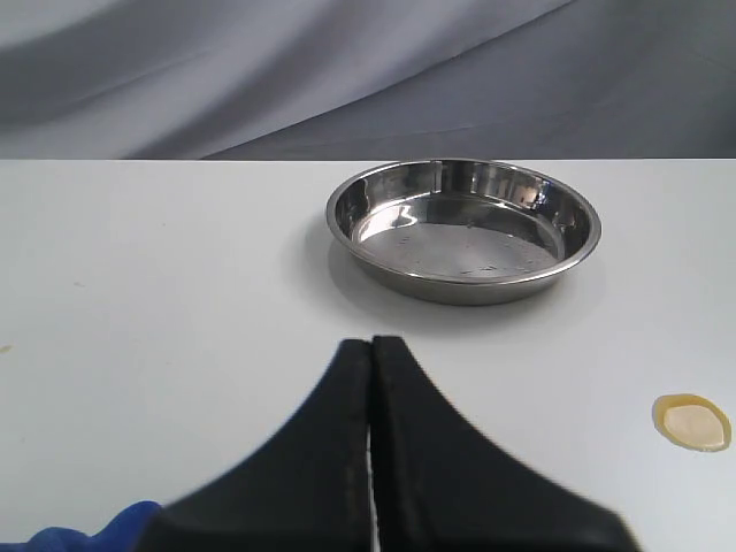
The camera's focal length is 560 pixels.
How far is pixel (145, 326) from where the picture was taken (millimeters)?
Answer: About 429 mm.
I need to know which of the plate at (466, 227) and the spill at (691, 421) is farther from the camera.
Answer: the plate
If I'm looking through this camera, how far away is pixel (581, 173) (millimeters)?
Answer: Maybe 652 mm.
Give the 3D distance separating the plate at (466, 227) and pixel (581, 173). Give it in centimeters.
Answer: Best guess: 18.8 cm.
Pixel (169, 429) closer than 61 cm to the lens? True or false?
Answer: True.
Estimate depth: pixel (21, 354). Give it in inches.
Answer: That's 16.0 in.
